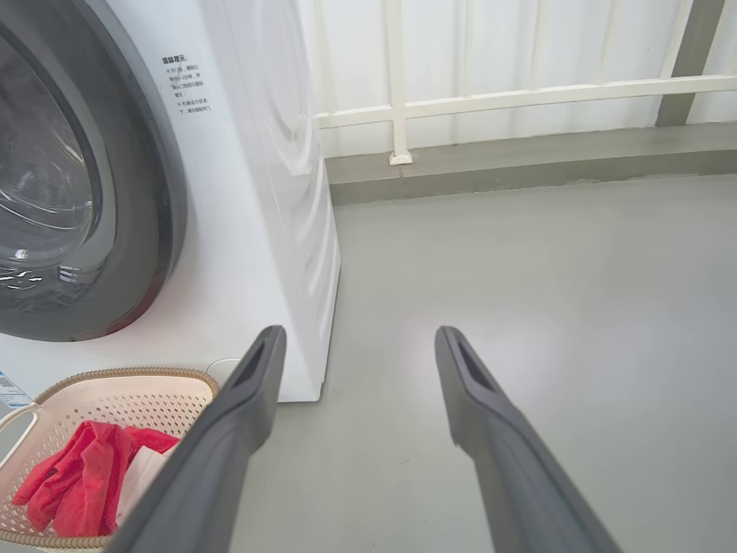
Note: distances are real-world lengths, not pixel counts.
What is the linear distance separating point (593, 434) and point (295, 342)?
0.446 m

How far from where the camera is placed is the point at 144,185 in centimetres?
34.9

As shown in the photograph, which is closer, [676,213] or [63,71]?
[63,71]

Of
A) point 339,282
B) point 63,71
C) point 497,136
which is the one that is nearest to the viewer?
point 63,71

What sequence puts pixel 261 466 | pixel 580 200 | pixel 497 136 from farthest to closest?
pixel 497 136
pixel 580 200
pixel 261 466

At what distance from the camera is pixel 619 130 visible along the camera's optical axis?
136.6 centimetres

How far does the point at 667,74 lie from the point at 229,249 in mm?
1458

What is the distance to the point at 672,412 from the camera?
0.553 metres

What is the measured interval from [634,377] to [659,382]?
0.115 feet

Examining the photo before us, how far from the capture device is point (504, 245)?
3.212 ft

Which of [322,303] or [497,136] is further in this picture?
[497,136]

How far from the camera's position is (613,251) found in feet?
2.976

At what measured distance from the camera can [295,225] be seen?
0.539m

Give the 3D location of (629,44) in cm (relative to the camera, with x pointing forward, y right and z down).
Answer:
(118.8, 77.9, -69.3)

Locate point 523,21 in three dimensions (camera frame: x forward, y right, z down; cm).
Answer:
(116.2, 45.1, -74.3)

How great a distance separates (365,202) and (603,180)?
73.9 cm

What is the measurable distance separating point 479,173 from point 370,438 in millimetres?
921

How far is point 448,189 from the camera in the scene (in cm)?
123.2

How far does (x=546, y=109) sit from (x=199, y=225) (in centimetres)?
134.1

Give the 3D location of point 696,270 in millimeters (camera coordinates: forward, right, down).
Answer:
(816, 692, -12)

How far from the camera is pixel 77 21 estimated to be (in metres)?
0.282

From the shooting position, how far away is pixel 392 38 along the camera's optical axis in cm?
113.5

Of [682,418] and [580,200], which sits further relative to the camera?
[580,200]
